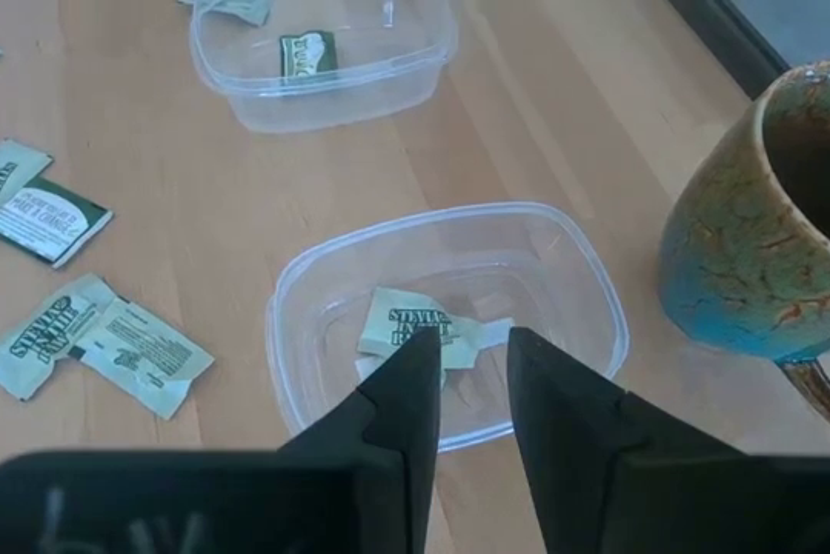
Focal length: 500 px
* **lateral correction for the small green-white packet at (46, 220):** Left.
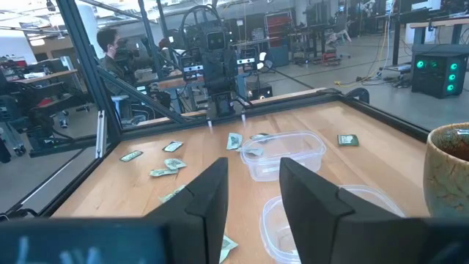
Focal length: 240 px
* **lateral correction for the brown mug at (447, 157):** Right.
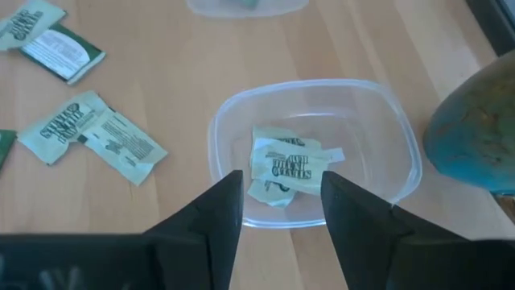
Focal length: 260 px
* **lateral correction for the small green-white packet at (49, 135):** Left.
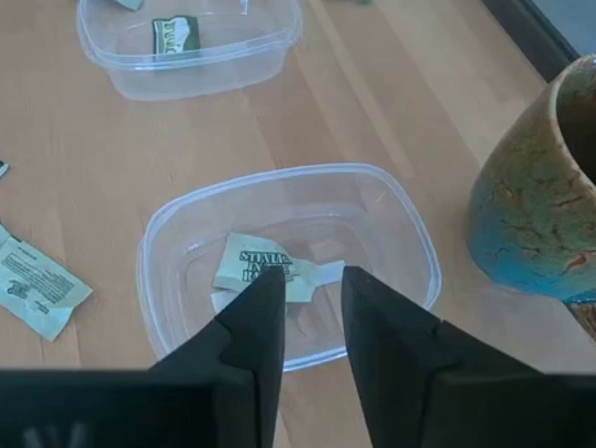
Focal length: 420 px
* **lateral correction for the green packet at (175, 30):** Left.
